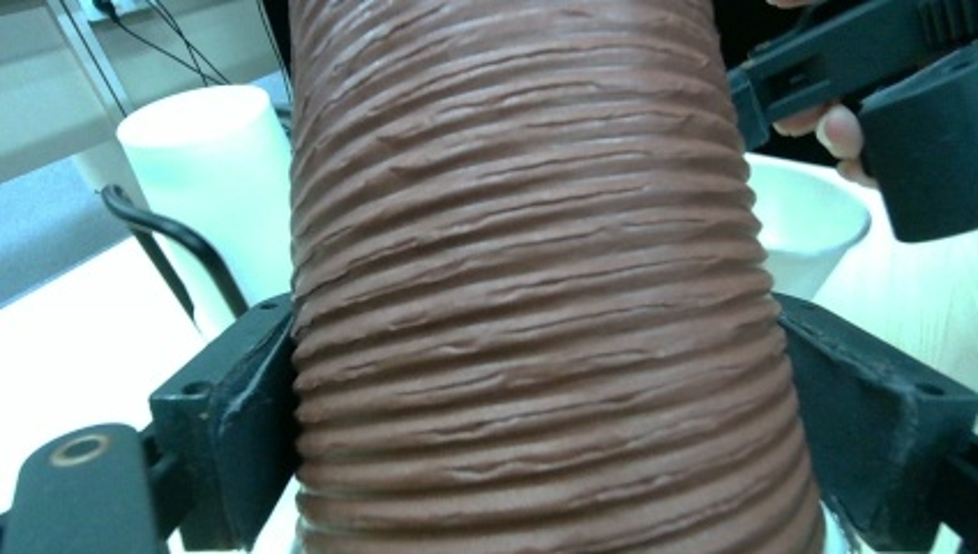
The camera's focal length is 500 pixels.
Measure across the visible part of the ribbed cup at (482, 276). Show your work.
Actual size: about 6.2 cm
Edges: (296, 276), (766, 276)
Apparent size = 766 - 296 = 470 px
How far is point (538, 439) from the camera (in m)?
0.050
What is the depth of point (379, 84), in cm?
5.9
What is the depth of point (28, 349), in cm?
30.4
